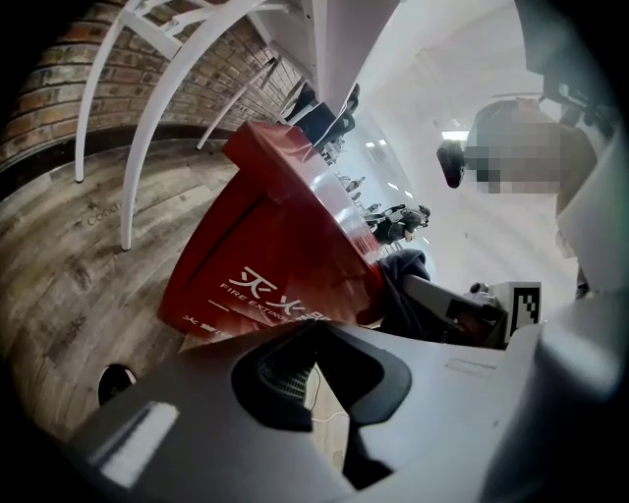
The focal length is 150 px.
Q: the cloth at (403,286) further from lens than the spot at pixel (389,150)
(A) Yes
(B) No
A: B
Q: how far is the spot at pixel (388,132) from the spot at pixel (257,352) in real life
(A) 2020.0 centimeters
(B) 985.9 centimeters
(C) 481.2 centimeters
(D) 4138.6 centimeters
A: C
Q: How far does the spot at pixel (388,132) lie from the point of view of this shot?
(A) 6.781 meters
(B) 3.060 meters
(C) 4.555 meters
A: B
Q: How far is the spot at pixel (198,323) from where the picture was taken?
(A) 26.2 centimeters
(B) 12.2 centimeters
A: A
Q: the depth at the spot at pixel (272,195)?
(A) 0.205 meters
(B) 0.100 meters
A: B
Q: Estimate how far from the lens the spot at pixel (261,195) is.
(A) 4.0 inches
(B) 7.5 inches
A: A
